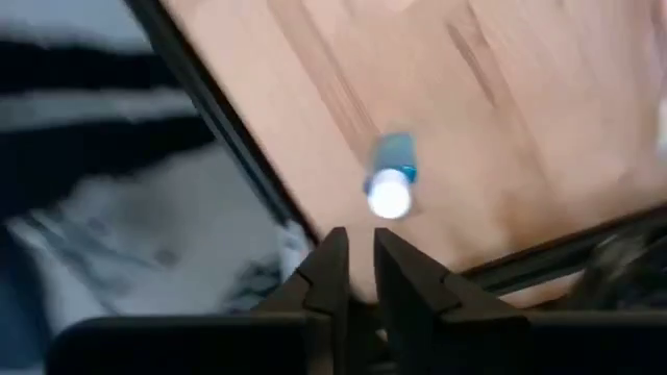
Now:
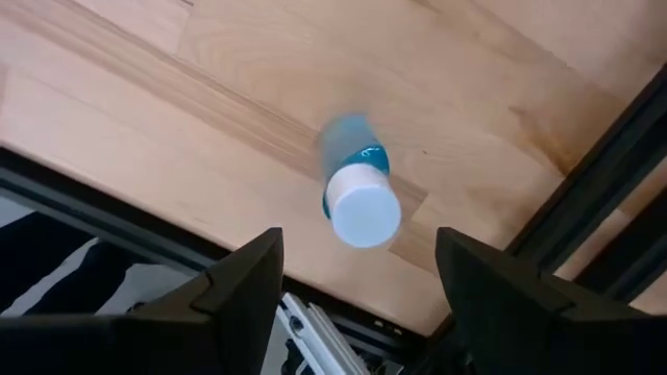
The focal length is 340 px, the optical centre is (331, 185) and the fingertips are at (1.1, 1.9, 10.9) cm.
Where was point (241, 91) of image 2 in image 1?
[349, 81]
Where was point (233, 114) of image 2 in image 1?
[336, 93]
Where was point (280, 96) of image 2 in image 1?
[372, 101]
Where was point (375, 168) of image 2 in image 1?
[406, 178]
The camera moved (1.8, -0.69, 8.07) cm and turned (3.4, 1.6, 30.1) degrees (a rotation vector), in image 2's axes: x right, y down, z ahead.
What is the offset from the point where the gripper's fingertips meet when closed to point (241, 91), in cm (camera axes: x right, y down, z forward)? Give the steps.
In image 1: (349, 81)
Lens distortion: small
With the camera's turn undone = (349, 81) rotated by (-3.4, -1.6, -30.1) degrees = (291, 109)
Shift in x = 291 - 241 = 50 px
Pixels from centre = 291 - 331 = -40 px
Depth = (focal length * move right - pixels from centre * move ahead) / shift = (340 * 1.8 - (-40) * 8.07) / 50 = (612 - (-322.8)) / 50 = 934.8 / 50 = 18.7 cm
Right of the camera = (x - centre x) * depth / focal length = (241 - 331) * 18.7 / 340 = -5.0 cm
Down from the camera = (y - centre y) * depth / focal length = (91 - 185) * 18.7 / 340 = -5.2 cm
From the fingertips = (right, down, depth) - fingertips = (-5.0, -5.2, 18.7) - (1.1, 1.9, 10.9) = (-6.1, -7.1, 7.8) cm
Between the fingers? no
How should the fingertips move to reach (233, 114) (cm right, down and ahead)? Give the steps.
In image 1: (336, 93)
Lens distortion: small
With the camera's turn undone = (336, 93) rotated by (-3.4, -1.6, -30.1) degrees = (286, 125)
Shift in x = 286 - 233 = 53 px
Pixels from centre = 286 - 331 = -45 px
Depth = (focal length * move right - pixels from centre * move ahead) / shift = (340 * 1.8 - (-45) * 8.07) / 53 = (612 - (-363.15)) / 53 = 975.15 / 53 = 18.4 cm
Right of the camera = (x - centre x) * depth / focal length = (233 - 331) * 18.4 / 340 = -5.3 cm
Down from the camera = (y - centre y) * depth / focal length = (114 - 185) * 18.4 / 340 = -3.8 cm
From the fingertips = (right, down, depth) - fingertips = (-5.3, -3.8, 18.4) - (1.1, 1.9, 10.9) = (-6.4, -5.7, 7.5) cm
Between the fingers? no
